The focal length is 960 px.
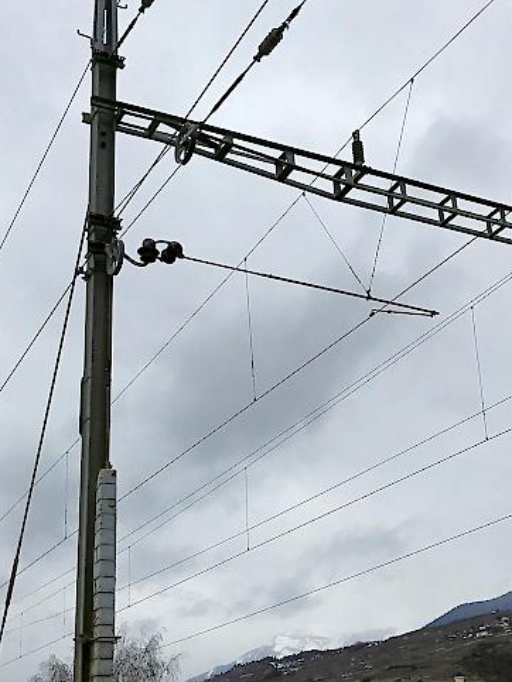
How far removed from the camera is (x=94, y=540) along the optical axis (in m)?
9.49

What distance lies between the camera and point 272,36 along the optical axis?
10056 millimetres

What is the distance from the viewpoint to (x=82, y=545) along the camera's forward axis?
954 cm

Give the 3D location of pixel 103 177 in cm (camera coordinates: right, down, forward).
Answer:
(-165, -178, 1072)

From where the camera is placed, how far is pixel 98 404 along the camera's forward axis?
989 centimetres

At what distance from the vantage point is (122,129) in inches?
433

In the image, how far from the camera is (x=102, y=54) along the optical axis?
11.2m

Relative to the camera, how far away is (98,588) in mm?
9191

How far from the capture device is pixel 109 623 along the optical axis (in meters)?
9.07

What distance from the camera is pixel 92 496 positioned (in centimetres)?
955

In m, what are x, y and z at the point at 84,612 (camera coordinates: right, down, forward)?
(-1.66, 2.63, 9.23)

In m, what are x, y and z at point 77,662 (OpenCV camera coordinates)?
(-1.70, 3.06, 9.02)
